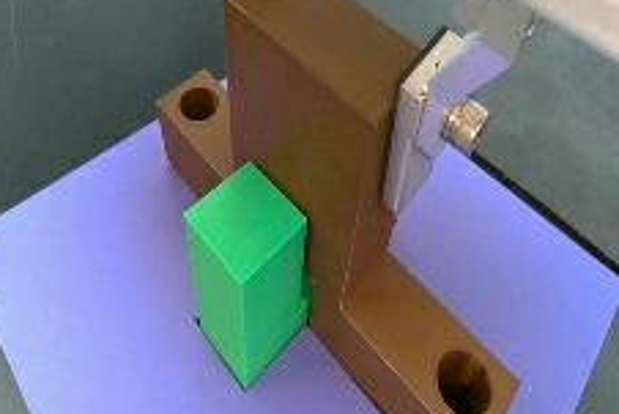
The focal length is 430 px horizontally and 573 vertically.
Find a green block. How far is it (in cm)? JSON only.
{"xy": [245, 237], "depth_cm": 14.2}
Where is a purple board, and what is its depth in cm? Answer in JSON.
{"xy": [83, 286], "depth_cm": 18.7}
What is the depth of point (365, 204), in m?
0.128
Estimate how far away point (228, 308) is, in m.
0.147
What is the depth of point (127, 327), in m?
0.179
